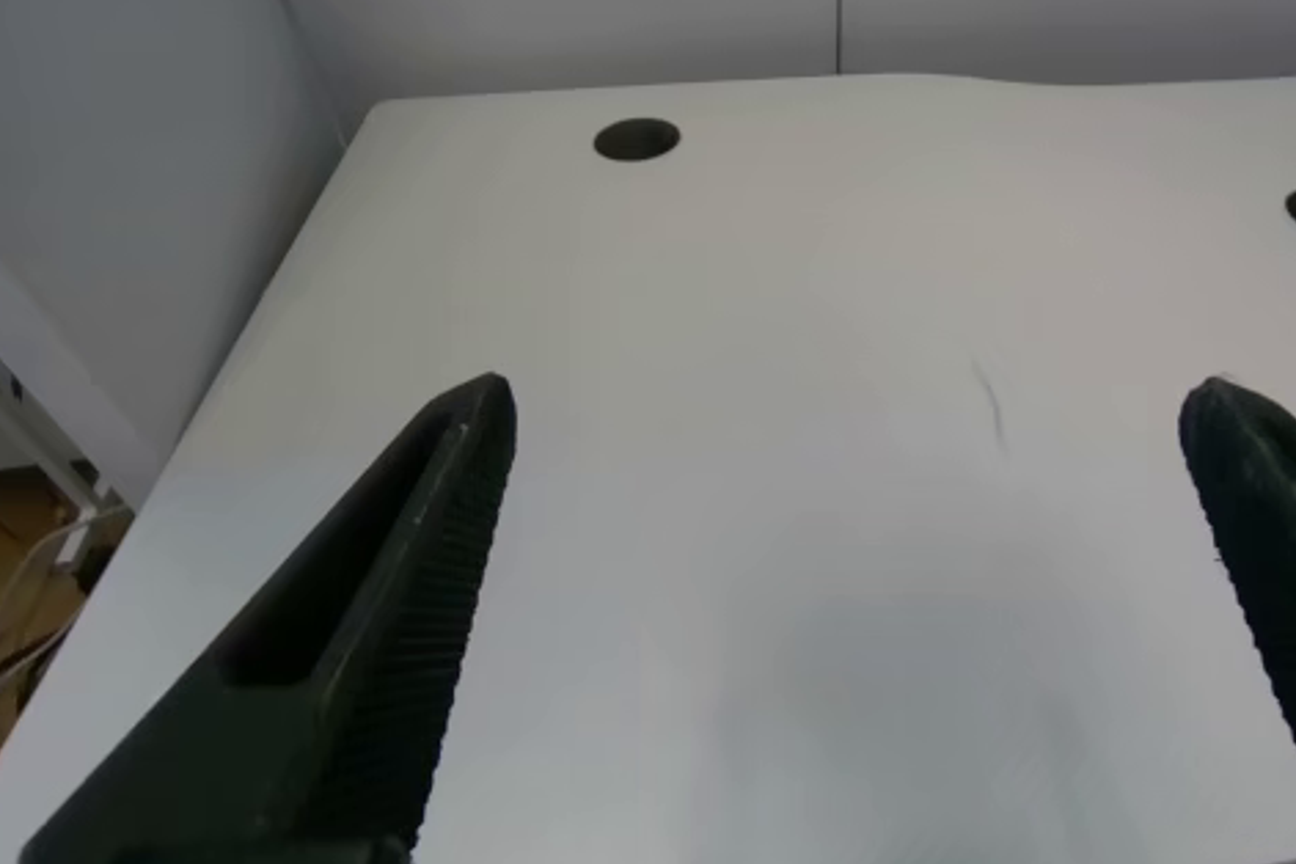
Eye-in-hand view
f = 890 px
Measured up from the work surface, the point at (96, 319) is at 6.7 cm.
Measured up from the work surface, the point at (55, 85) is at 13.9 cm.
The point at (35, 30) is 15.7 cm above the work surface.
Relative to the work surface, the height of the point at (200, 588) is 0.0 cm.
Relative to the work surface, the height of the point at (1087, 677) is 0.0 cm.
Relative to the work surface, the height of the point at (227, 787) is 23.0 cm.
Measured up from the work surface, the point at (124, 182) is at 9.1 cm.
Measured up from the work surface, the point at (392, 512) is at 22.3 cm.
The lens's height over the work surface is 29.4 cm.
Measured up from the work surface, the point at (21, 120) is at 13.8 cm.
